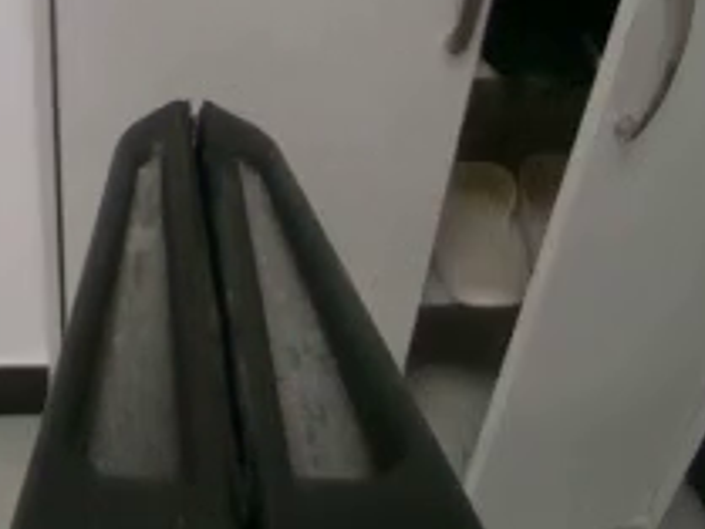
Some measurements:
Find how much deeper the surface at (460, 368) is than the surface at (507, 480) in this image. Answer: Approximately 21.4 centimeters
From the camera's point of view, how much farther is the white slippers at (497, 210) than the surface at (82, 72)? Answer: Approximately 33.0 centimeters
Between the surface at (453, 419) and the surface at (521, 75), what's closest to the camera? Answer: The surface at (521, 75)
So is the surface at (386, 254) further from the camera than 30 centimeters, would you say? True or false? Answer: True
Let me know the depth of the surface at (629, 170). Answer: Approximately 60.9 centimeters
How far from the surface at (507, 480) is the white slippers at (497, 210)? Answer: Approximately 20.7 centimeters
